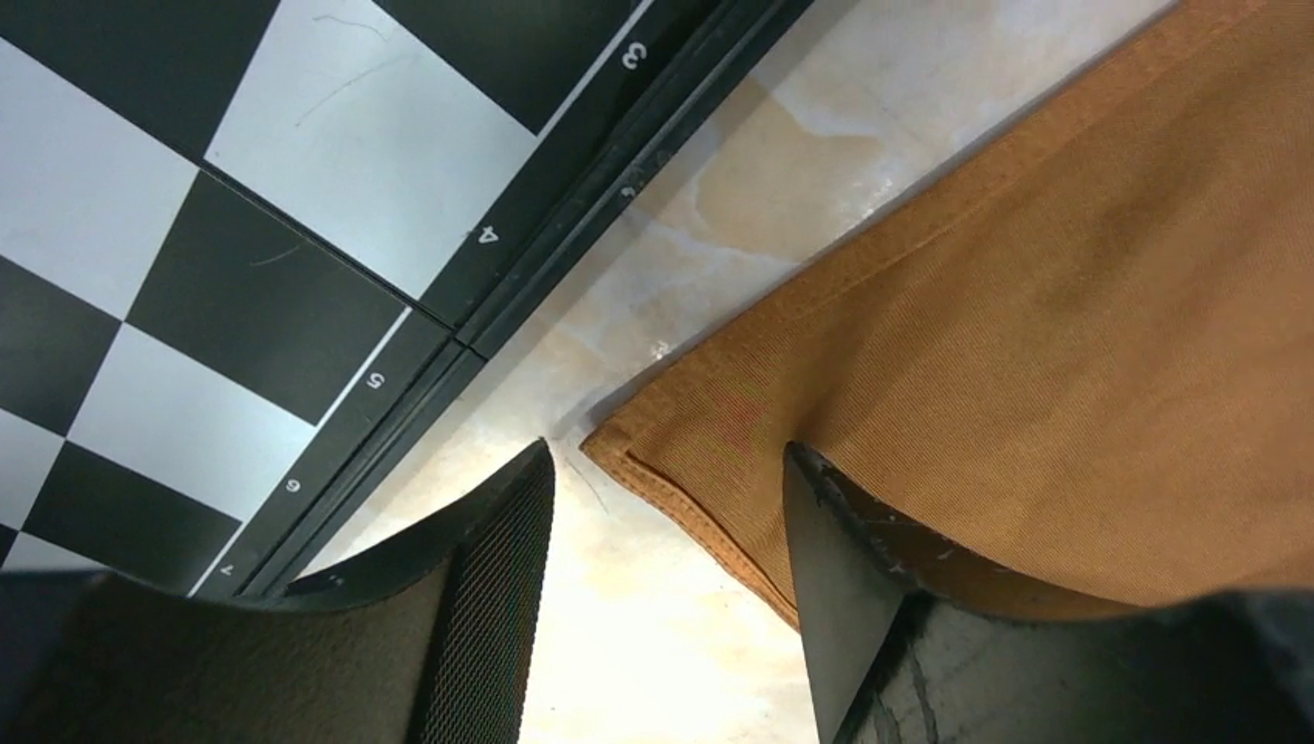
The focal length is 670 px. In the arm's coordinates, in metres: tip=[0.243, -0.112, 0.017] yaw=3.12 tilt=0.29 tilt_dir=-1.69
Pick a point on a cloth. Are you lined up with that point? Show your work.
Cloth: at (1032, 355)
Going straight down, the gripper lands at: (667, 451)
Error right in the picture ≈ 0.076 m
Error up in the picture ≈ 0.025 m
Picture right, in the arm's axes = (cos(yaw), sin(yaw)) = (cos(3.12), sin(3.12)) = (-1.000, 0.022)
Picture up, in the arm's axes = (-sin(yaw), cos(yaw)) = (-0.022, -1.000)
Move = error right × picture right + error up × picture up = 0.076 × (-1.000, 0.022) + 0.025 × (-0.022, -1.000) = (-0.077, -0.023) m
New position = tip + move = (0.243, -0.112) + (-0.077, -0.023) = (0.166, -0.135) m
Length of the move = √((-0.077)² + (-0.023)²) = 0.080 m
Lined up (within 0.02 m)? 0.080 ≥ 0.02, so no
